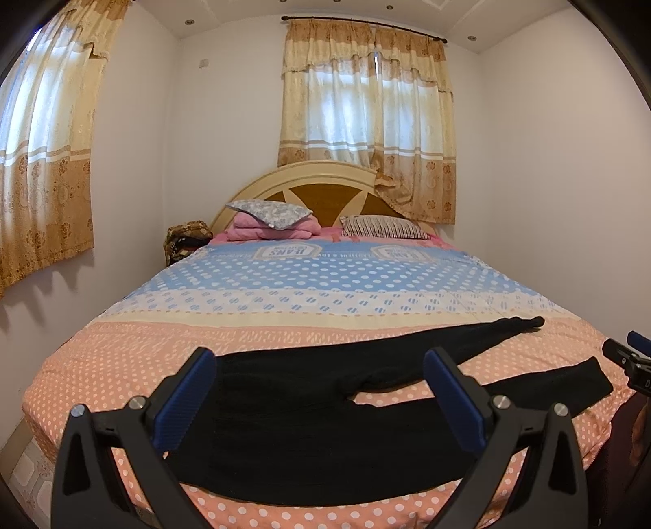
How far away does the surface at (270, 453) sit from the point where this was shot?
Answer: 0.24 metres
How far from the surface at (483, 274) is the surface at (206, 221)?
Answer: 2.00 metres
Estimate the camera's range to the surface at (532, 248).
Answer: 1.37 metres
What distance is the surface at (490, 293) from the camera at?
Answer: 0.74 metres
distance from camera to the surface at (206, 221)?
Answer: 1.91 metres
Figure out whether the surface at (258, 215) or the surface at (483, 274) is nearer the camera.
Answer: the surface at (483, 274)
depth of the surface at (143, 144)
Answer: 1.40 metres
